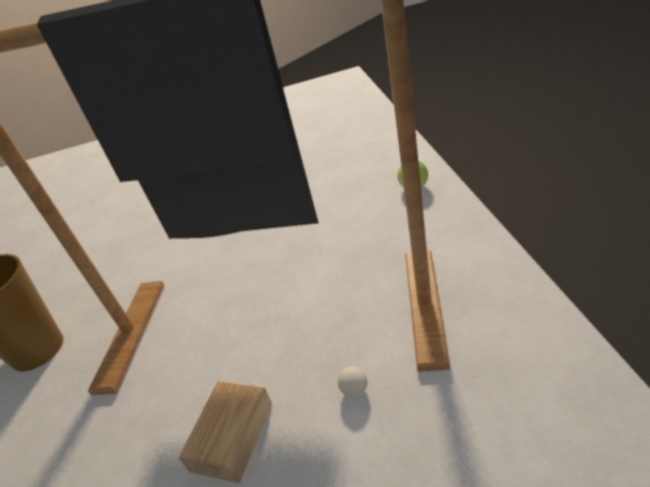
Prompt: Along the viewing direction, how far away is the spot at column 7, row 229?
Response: Roughly 842 mm from the viewpoint.

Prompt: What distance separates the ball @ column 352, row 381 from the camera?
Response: Looks like 440 mm.

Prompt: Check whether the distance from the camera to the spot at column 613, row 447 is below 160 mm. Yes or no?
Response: no

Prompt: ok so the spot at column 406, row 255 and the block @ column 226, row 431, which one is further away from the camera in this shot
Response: The spot at column 406, row 255 is the farther one.

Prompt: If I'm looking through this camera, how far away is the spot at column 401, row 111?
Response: That's 377 mm.

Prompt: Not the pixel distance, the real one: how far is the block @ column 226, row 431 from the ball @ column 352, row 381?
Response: About 116 mm, straight-line.

